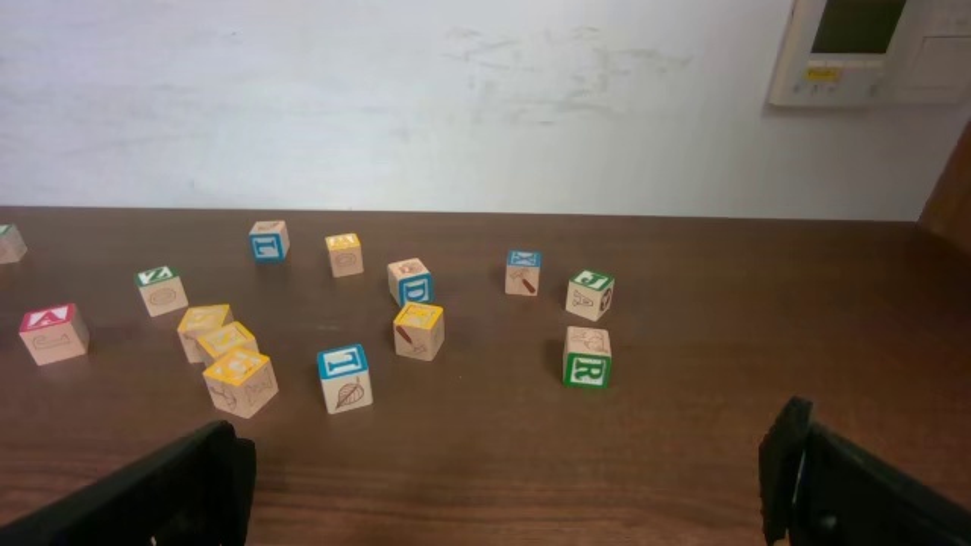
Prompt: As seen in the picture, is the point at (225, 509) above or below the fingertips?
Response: In the picture, the point at (225, 509) is below the fingertips.

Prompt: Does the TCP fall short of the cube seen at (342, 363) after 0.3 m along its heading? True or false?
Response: False.

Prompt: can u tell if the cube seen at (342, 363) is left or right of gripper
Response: The cube seen at (342, 363)? left.

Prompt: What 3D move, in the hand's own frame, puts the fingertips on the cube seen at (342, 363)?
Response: Move 0.093 m left, 0.118 m down and 0.197 m forward.

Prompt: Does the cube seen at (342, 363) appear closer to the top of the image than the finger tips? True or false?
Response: True.

